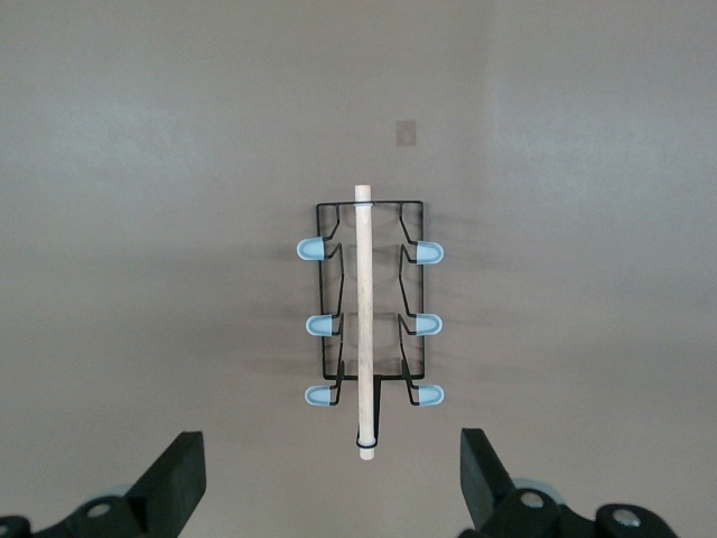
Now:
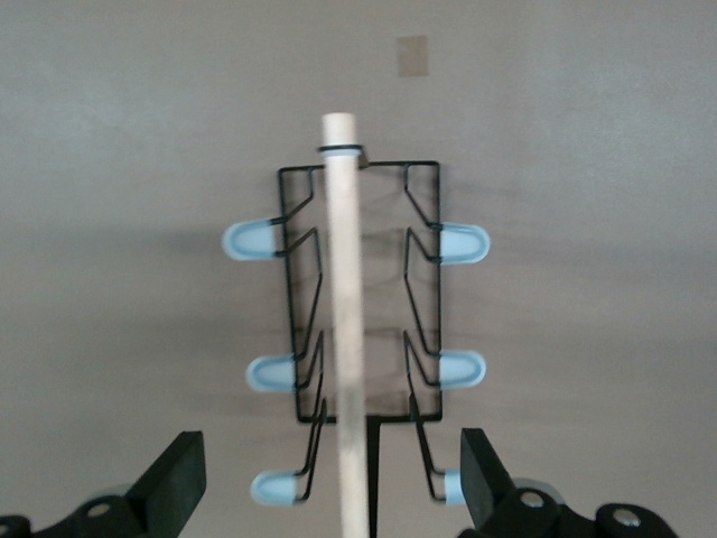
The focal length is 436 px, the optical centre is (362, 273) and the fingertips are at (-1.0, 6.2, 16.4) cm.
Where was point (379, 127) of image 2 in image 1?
[383, 177]
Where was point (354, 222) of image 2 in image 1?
[371, 251]
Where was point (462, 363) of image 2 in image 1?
[429, 321]
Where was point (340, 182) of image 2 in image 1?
[363, 225]
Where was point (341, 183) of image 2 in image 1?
[363, 226]
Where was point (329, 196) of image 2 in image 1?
[357, 234]
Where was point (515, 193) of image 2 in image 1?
[474, 222]
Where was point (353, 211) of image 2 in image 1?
[370, 244]
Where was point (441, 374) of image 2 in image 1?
[417, 327]
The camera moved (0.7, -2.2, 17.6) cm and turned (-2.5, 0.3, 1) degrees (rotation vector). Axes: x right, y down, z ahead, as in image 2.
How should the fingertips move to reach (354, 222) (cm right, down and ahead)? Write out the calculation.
In image 1: (371, 251)
Lens distortion: small, but the point shifts too little to triangulate reliably
Estimated depth ≈ 19.6 cm
Right of the camera = (x - centre x) * depth / focal length = (354 - 362) * 19.6 / 436 = -0.4 cm
Down from the camera = (y - centre y) * depth / focal length = (222 - 273) * 19.6 / 436 = -2.3 cm
From the fingertips = (right, down, depth) - fingertips = (-0.4, -2.3, 19.6) - (-1.0, 6.2, 16.4) = (0.6, -8.5, 3.2) cm
Between the fingers? no
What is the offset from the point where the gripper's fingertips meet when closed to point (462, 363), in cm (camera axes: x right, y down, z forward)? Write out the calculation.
In image 1: (429, 321)
Lens distortion: small
With the camera's turn undone = (429, 321) rotated by (2.5, -0.3, -1) degrees = (427, 301)
Disparity in y = 301 - 363 = -62 px
Pixels from centre = 301 - 273 = 28 px
Depth = (focal length * move down - pixels from centre * move ahead) / disparity = (436 * (-2.2) - 28 * 17.6) / (-62) = (-959.2 - 492.8) / (-62) = -1452 / (-62) = 23.4 cm
Right of the camera = (x - centre x) * depth / focal length = (462 - 362) * 23.4 / 436 = 5.4 cm
Down from the camera = (y - centre y) * depth / focal length = (363 - 273) * 23.4 / 436 = 4.8 cm
From the fingertips = (right, down, depth) - fingertips = (5.4, 4.8, 23.4) - (-1.0, 6.2, 16.4) = (6.4, -1.4, 7.0) cm
Between the fingers? no
